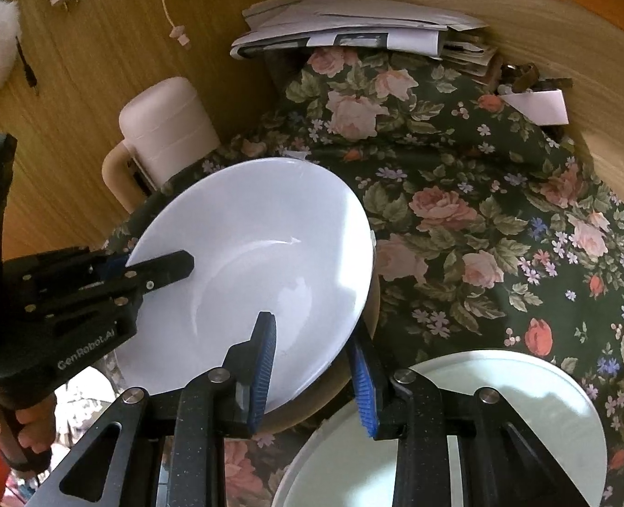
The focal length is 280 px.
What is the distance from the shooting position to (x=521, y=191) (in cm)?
22.0

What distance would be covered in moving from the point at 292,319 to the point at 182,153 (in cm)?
18.4

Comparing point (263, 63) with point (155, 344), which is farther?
point (263, 63)

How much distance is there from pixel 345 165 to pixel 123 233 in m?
0.231

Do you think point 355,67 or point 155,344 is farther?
point 355,67

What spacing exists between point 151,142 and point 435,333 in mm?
272

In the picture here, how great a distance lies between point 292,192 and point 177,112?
0.145 metres

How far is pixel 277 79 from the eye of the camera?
0.329m

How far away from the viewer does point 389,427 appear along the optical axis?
0.063 m

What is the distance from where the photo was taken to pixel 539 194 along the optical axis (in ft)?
0.699

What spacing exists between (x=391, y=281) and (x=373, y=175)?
0.117 meters

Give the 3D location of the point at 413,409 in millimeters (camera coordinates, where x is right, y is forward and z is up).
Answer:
(27, 63, -41)

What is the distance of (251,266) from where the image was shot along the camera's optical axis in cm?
17.5

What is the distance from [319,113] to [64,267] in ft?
0.853

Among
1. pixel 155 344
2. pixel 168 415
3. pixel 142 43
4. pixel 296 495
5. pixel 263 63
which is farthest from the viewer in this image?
pixel 263 63

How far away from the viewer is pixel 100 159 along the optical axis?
0.230 m

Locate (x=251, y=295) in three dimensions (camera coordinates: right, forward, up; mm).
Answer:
(-36, 166, -25)

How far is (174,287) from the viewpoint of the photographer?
16.7 centimetres

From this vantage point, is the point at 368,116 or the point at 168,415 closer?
the point at 168,415

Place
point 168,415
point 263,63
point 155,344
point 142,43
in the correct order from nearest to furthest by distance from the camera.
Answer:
point 168,415, point 155,344, point 142,43, point 263,63

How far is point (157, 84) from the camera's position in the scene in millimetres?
215

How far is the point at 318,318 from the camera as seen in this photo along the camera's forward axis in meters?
0.140

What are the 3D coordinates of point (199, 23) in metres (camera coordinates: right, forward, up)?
(-0.124, 0.222, 0.257)
